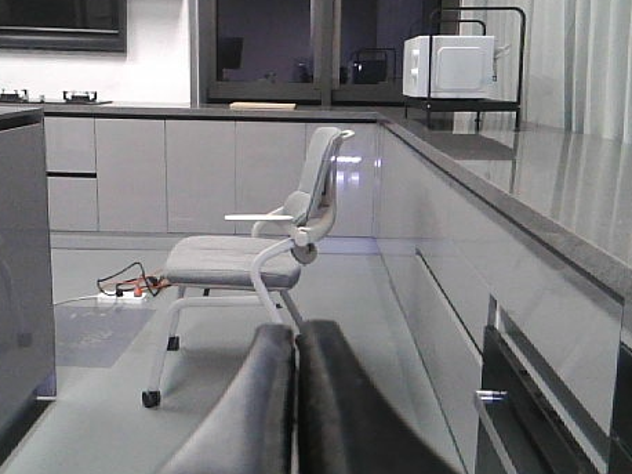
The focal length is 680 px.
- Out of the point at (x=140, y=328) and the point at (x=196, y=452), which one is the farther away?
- The point at (x=140, y=328)
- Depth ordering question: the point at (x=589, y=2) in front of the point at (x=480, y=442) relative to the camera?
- No
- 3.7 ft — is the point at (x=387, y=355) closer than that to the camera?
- No
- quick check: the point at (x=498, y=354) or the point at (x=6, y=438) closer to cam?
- The point at (x=498, y=354)
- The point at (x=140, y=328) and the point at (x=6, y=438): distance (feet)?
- 3.1 ft
